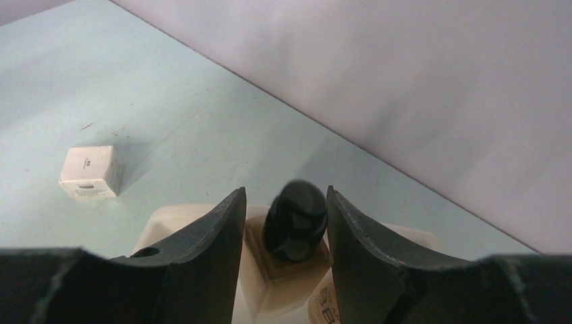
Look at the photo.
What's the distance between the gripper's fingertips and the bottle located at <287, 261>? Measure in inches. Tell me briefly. It's 1.3 inches.
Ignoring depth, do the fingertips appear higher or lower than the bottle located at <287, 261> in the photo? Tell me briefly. The fingertips are higher in the photo.
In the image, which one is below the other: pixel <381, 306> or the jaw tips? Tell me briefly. Pixel <381, 306> appears below the jaw tips in the image.
